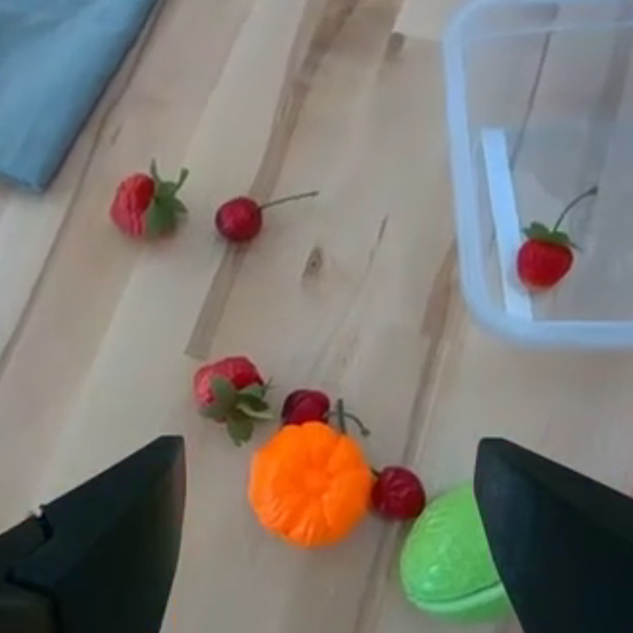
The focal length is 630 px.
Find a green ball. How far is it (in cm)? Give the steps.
Location: (455, 564)
Edges: (428, 504), (464, 621)
Size in the image = sqrt((464 - 428)**2 + (621 - 504)**2) = 122 px
Actual size ~ 4.6 cm
Distance from the camera = focal length * actual size / size in the image = 630 * 4.6 / 122 = 23.8 cm
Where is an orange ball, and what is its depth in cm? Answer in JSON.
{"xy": [307, 480], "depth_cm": 26.0}
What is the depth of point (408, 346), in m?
0.310
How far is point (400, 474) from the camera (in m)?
0.278
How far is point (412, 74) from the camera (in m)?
0.357
